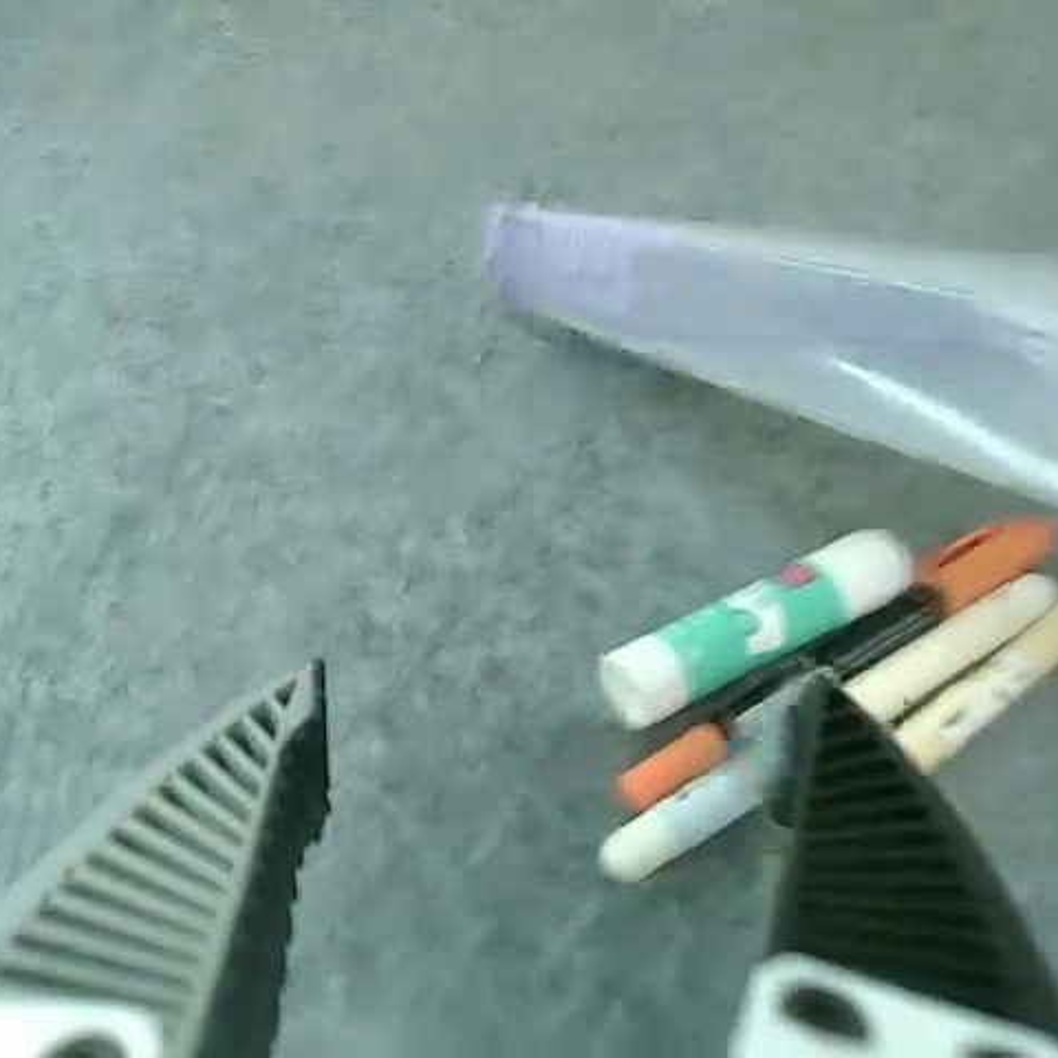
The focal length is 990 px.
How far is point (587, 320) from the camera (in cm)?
27.2
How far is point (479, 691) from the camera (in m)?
0.247
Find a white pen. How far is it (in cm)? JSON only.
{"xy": [940, 657], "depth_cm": 24.3}
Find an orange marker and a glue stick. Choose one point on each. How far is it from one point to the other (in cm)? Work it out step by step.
Orange marker: pixel (984, 554), depth ≈ 26.1 cm
Glue stick: pixel (761, 624), depth ≈ 24.0 cm
Gap across the image ≈ 6.7 cm
Depth gap = 26.1 − 24.0 = 2.1 cm
Distance = √(gap across the image² + depth gap²) = √(6.7² + 2.1²) = 7.0 cm
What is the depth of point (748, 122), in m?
0.366
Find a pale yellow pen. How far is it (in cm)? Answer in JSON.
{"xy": [1039, 649], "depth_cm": 24.8}
